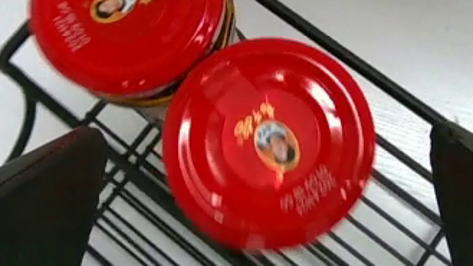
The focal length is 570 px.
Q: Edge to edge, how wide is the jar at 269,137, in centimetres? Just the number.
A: 7
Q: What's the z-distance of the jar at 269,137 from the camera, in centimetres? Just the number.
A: 17
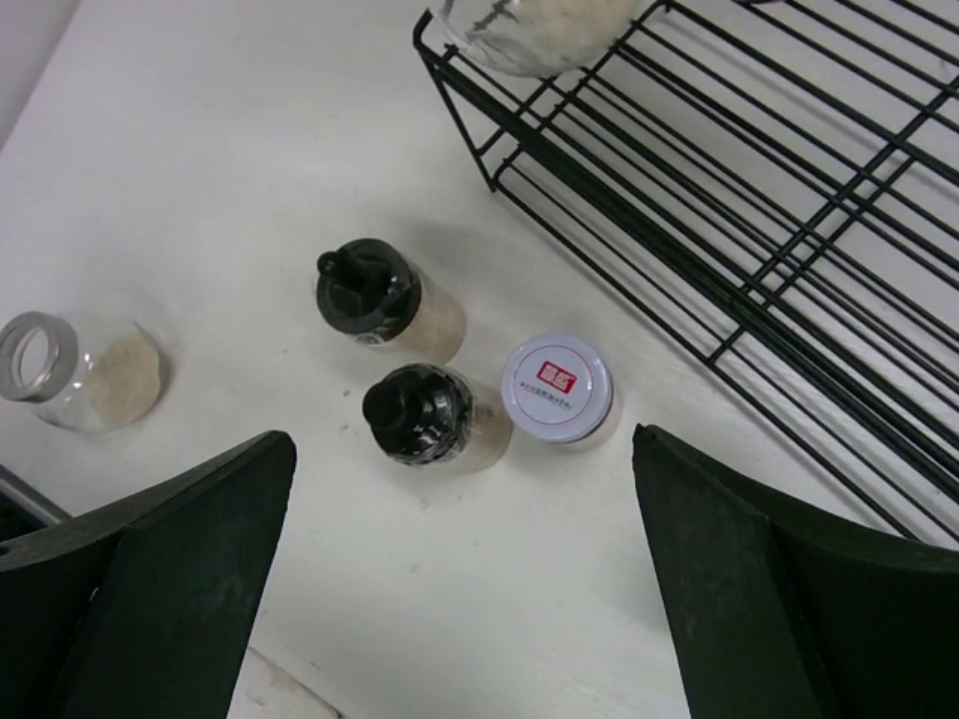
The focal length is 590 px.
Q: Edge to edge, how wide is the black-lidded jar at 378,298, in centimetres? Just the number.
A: 6
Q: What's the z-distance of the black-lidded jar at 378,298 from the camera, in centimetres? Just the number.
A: 35
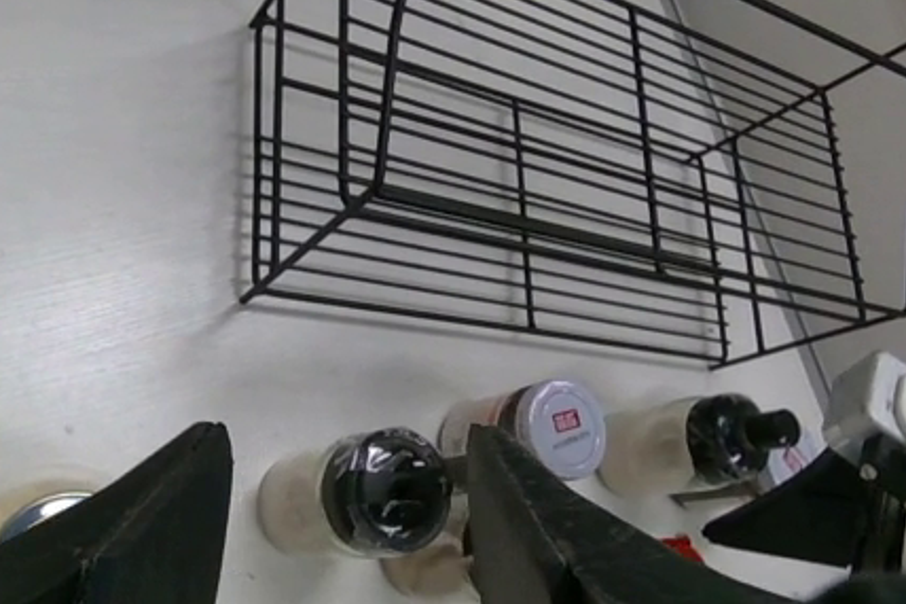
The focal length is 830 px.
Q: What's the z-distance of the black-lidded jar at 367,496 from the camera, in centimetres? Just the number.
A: 39
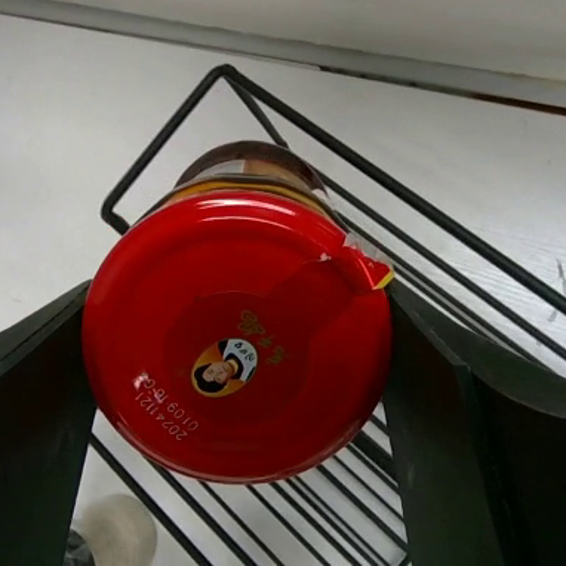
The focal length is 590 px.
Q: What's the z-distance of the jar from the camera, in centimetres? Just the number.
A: 11
